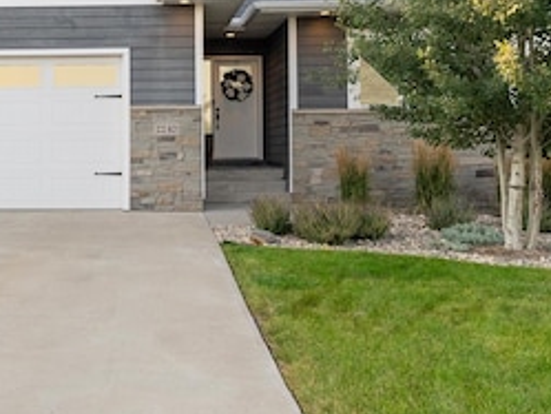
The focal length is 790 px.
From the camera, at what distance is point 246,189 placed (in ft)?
43.2

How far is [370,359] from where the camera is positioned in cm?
478

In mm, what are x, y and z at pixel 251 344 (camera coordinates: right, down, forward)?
(-169, 836, 5061)

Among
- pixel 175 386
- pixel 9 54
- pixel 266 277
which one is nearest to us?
pixel 175 386

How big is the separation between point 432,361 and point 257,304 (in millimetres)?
1608

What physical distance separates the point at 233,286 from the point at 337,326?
1358mm

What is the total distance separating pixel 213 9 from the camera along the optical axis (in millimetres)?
11922

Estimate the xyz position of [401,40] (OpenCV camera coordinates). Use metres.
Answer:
(1.28, -1.74, 8.53)

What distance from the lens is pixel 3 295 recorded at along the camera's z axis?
5.95 meters

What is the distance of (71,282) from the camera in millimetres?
6519

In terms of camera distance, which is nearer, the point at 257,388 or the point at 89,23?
the point at 257,388

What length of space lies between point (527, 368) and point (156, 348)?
2049 millimetres

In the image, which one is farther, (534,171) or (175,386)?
(534,171)

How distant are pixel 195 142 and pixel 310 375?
7.19 metres

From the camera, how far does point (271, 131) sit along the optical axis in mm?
15068

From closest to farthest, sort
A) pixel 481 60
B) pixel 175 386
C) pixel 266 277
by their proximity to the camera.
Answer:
pixel 175 386, pixel 266 277, pixel 481 60

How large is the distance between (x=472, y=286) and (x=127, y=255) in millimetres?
3098

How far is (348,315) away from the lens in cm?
578

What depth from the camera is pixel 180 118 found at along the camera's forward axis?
37.2 ft

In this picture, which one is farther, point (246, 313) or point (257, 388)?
point (246, 313)

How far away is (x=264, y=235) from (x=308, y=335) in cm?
394

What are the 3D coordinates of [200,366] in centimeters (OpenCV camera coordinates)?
(-44, 89, 457)

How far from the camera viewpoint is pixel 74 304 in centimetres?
579
